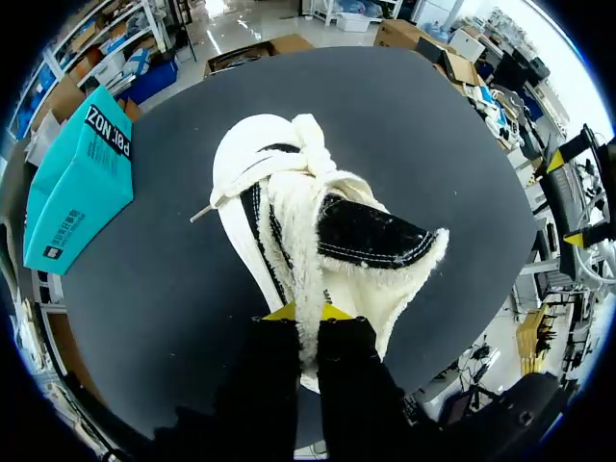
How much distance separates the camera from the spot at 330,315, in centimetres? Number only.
10.0
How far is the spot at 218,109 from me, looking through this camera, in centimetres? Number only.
28.8
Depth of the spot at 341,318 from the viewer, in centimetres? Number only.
9.8
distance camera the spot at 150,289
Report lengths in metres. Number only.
0.212
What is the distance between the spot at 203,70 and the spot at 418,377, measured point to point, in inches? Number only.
95.1
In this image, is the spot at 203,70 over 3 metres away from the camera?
no
